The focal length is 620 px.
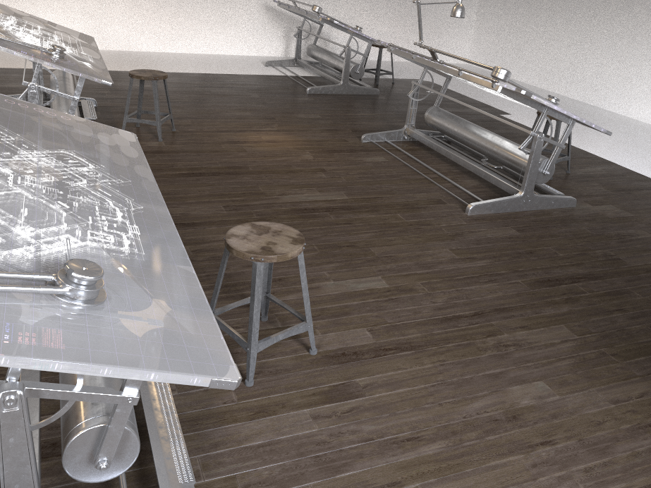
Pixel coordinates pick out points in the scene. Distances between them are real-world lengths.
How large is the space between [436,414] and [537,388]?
0.50 meters

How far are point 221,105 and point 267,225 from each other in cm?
423

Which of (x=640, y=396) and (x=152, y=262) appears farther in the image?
(x=640, y=396)

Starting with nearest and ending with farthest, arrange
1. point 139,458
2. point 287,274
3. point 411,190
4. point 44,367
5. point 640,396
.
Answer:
point 44,367, point 139,458, point 640,396, point 287,274, point 411,190

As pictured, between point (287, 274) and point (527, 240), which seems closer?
point (287, 274)

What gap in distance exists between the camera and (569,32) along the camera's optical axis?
8874mm

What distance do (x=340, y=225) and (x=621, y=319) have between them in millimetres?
1676

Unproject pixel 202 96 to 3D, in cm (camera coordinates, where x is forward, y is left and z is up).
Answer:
(675, 134, 160)

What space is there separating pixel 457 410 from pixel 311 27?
27.7ft

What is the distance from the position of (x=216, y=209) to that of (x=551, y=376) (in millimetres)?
2237

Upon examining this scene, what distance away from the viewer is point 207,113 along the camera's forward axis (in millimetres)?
6135

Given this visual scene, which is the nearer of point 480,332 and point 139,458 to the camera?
point 139,458

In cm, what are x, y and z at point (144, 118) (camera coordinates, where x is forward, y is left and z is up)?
(575, 167, 117)

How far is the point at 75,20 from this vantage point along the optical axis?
8.51 m

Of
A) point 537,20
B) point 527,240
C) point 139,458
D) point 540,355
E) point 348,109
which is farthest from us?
point 537,20

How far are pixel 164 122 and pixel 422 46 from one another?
2475 mm

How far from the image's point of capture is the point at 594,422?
2.45 metres

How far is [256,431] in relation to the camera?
2234 millimetres

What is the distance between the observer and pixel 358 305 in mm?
3069

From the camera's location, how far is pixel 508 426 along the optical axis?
238cm

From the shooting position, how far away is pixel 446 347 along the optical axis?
282 centimetres

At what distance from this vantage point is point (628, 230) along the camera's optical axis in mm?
4344

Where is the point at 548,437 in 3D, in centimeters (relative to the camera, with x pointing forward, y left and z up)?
(234, -82, -71)
